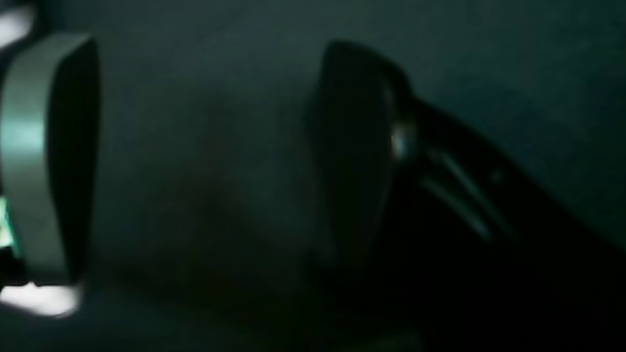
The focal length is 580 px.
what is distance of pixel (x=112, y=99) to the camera 23.9 cm.
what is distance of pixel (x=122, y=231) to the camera 26.6 cm.
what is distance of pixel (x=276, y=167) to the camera 22.8 cm.
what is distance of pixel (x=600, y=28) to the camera 18.1 cm.
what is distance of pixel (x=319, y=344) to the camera 25.3 cm.
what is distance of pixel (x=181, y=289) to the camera 26.7 cm.
